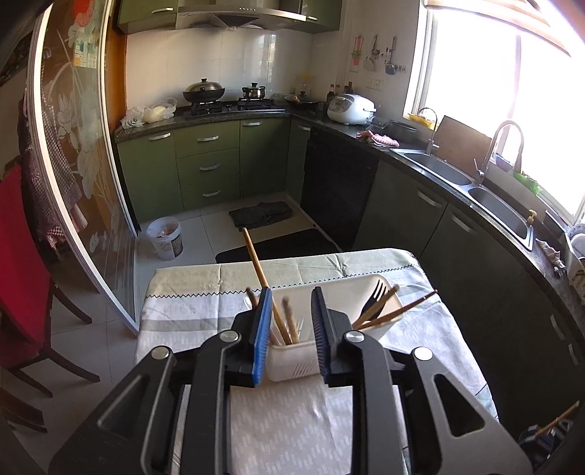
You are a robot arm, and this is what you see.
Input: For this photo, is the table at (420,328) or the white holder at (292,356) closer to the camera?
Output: The white holder
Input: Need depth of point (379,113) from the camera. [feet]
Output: 4.7 ft
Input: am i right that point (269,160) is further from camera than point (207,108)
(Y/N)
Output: Y
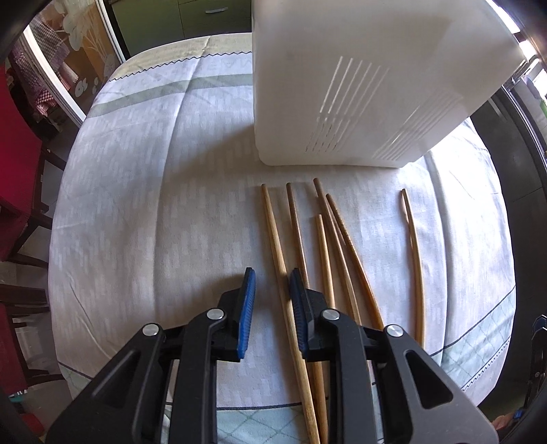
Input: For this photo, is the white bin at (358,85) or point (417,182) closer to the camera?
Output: The white bin at (358,85)
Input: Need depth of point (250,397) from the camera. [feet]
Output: 0.4 ft
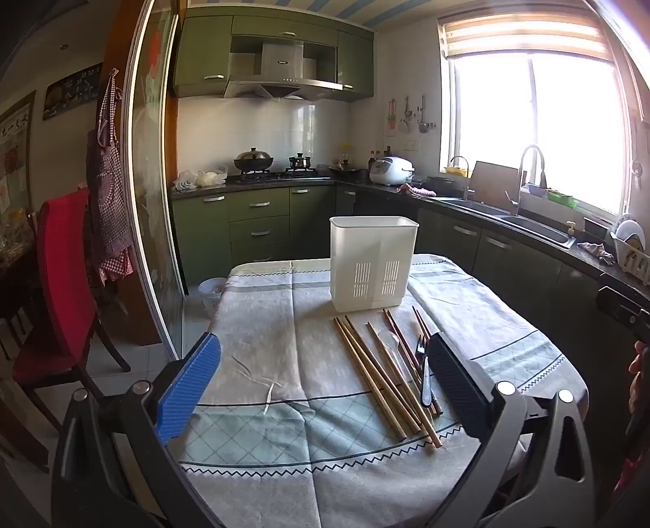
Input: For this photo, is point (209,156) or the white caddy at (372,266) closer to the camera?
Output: The white caddy at (372,266)
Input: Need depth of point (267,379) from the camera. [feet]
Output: 1.0 ft
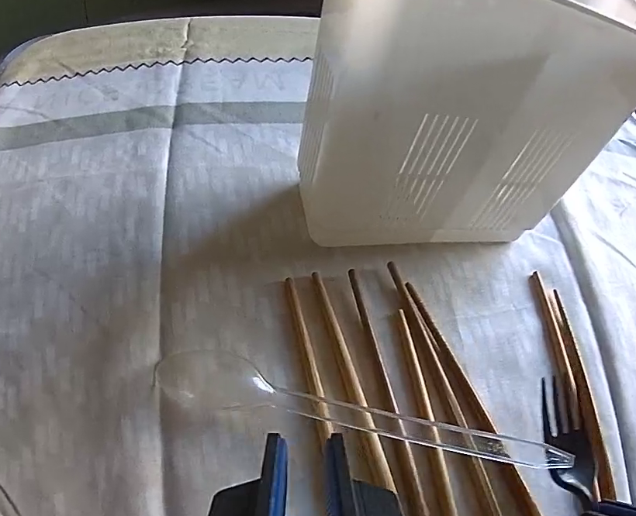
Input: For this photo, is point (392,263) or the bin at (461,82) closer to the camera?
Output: The bin at (461,82)
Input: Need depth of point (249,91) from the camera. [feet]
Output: 1.0 ft
